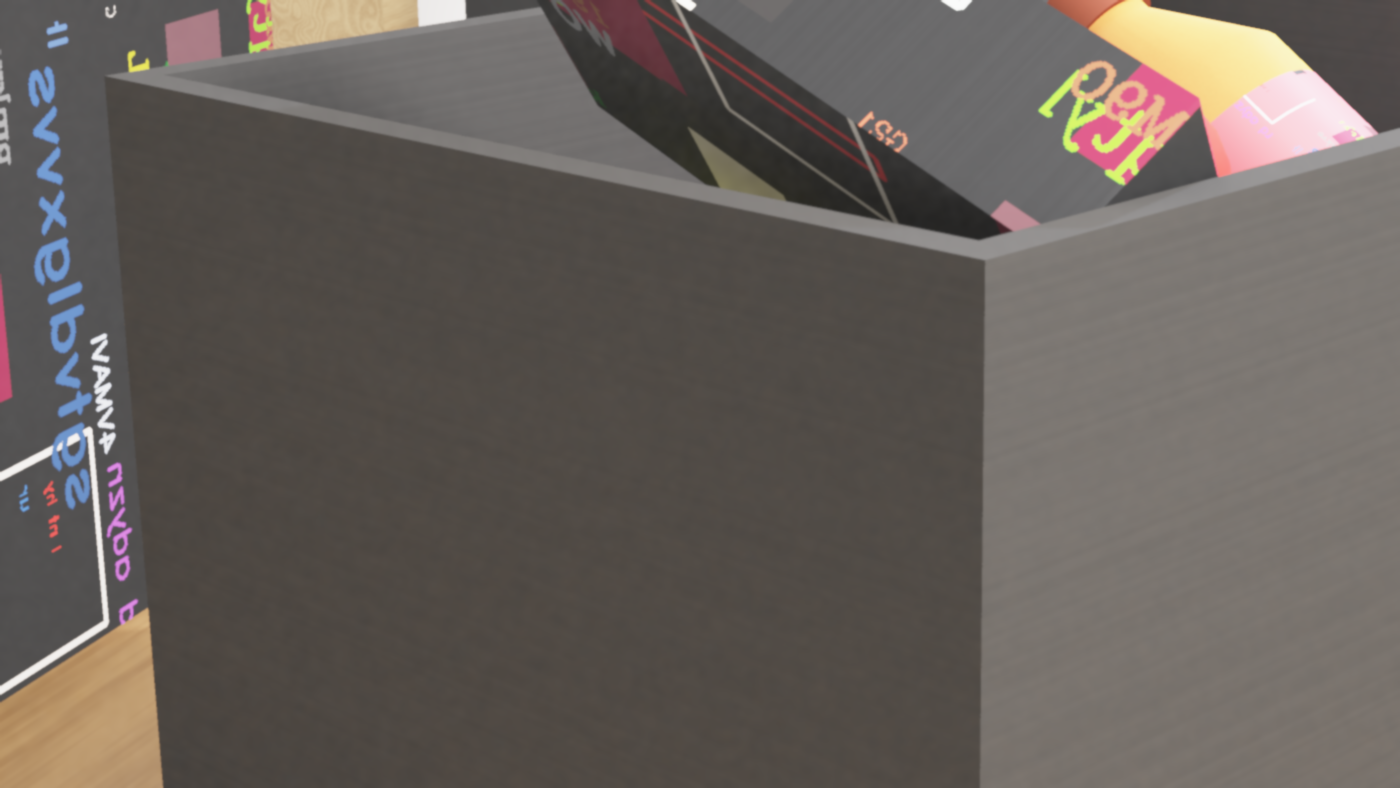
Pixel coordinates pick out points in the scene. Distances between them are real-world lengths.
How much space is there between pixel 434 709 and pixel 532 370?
0.292 feet

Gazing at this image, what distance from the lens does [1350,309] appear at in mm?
520

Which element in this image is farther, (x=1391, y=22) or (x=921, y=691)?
(x=1391, y=22)

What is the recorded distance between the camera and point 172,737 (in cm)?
66.4

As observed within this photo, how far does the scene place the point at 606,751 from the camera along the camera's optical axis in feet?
1.776

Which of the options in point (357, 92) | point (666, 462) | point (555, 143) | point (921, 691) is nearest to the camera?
point (921, 691)

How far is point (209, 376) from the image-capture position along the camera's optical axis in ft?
2.026

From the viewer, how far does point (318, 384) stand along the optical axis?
0.587m

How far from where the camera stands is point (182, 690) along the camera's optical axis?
656mm

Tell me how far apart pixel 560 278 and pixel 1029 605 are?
0.371 ft

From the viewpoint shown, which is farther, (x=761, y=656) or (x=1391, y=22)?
(x=1391, y=22)

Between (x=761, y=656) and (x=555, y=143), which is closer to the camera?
(x=761, y=656)

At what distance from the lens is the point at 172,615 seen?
0.652 meters

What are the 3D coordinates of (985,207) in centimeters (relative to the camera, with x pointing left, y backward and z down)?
(-5.0, -48.3, -3.3)

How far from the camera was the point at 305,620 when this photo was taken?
2.002 feet

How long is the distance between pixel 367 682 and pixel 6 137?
2.560 feet

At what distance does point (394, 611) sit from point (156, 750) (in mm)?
251

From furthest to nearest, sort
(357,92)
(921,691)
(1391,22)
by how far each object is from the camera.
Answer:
1. (1391,22)
2. (357,92)
3. (921,691)

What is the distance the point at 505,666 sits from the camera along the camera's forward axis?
22.04 inches

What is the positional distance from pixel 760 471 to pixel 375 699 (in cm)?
14.3

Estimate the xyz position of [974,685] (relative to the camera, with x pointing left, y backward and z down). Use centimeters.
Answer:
(-4.6, -46.4, 4.9)

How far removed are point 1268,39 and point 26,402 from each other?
805 mm

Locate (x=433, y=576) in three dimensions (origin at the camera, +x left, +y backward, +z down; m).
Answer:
(0.055, -0.571, 0.038)
